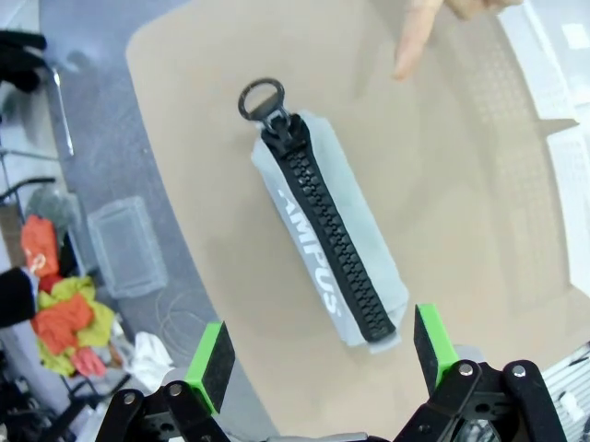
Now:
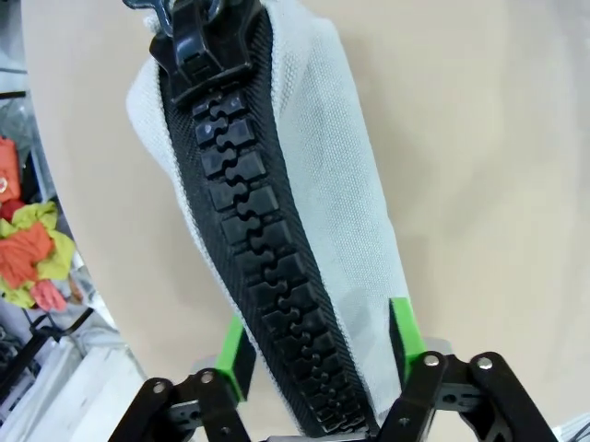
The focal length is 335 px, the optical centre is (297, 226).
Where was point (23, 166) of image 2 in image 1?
[61, 243]
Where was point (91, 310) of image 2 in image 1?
[129, 376]
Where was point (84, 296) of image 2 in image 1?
[124, 360]
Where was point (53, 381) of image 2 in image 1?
out of view
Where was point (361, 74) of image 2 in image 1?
[341, 142]
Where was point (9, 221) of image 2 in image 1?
[49, 293]
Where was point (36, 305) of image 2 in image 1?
[76, 371]
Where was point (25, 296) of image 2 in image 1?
[65, 363]
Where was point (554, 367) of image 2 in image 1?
[514, 307]
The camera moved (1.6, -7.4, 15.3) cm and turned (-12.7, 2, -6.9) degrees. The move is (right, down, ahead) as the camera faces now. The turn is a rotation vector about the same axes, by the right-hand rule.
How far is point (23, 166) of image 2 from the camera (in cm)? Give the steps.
Same point in image 1: (61, 243)
Lens distortion: too large to triangulate
Estimated depth ≈ 92.0 cm
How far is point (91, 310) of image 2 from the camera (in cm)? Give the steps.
Same point in image 1: (129, 376)
Lens distortion: too large to triangulate
Estimated depth ≈ 126.4 cm
